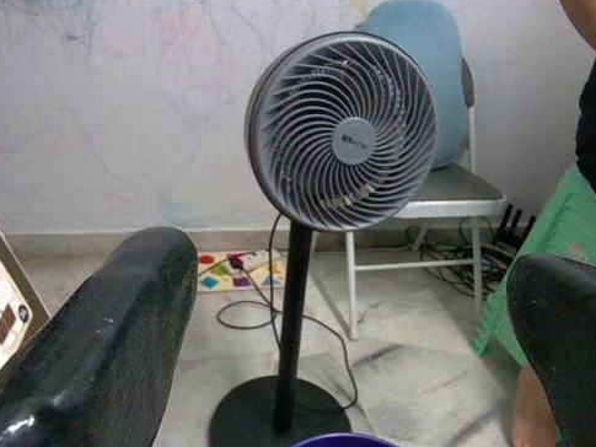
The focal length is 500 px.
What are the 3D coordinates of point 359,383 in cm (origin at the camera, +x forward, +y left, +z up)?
(112.9, -14.0, -36.7)

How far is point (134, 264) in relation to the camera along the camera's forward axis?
0.254 feet

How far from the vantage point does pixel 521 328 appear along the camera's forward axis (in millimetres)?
96

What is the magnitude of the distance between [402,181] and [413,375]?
66.2cm

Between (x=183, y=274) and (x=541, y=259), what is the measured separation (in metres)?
0.07

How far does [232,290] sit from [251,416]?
0.44 metres

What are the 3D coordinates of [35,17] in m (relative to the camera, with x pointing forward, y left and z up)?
(1.176, 0.600, 0.470)

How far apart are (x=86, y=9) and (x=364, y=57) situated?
0.86 meters

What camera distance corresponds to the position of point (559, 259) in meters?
0.09

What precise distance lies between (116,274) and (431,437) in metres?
1.09

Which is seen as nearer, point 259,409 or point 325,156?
point 325,156

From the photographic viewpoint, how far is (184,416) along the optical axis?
3.330 ft

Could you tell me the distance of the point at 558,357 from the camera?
0.269 feet

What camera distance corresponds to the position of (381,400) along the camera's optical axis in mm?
1093

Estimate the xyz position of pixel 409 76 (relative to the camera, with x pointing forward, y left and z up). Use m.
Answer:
(0.637, -0.143, 0.188)

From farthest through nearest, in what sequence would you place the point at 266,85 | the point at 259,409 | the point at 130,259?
the point at 259,409 → the point at 266,85 → the point at 130,259

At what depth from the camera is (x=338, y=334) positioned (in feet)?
4.16

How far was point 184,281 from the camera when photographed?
0.296ft

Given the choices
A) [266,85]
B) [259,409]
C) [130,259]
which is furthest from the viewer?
[259,409]

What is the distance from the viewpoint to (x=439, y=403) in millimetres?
1107

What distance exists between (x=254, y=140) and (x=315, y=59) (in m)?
0.12

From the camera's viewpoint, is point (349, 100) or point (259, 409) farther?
point (259, 409)

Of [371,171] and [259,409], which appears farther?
[259,409]
